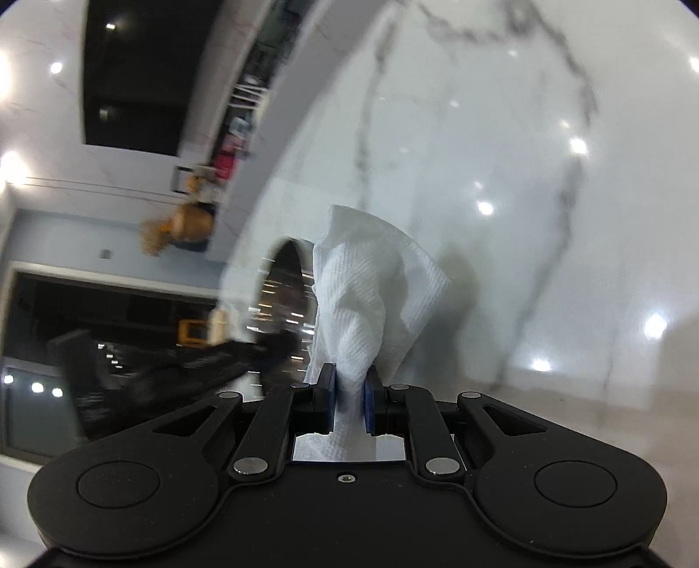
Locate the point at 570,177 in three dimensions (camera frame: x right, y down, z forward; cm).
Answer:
(9.4, -4.9, 10.9)

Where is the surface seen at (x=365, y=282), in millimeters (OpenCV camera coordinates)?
(7, -5, 130)

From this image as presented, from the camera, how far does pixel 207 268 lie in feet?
9.06

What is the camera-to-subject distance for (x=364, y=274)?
5.13 inches

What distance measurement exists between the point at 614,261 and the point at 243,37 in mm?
1722

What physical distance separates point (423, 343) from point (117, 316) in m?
3.69

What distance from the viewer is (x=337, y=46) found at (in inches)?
41.92

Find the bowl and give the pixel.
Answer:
(284,279)

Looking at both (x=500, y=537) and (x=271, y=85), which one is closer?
(x=500, y=537)

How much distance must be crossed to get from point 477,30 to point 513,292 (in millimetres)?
177

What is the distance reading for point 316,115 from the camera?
0.39 m

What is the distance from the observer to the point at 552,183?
11.6 cm

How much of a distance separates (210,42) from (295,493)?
178.4 cm

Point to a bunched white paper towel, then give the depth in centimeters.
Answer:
(371, 284), 13.1 centimeters

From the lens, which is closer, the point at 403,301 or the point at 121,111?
the point at 403,301

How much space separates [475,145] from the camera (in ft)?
0.52

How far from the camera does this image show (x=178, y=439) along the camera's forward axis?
0.199ft

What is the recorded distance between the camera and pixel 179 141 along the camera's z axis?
63.82 inches

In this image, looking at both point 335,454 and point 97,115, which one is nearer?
point 335,454
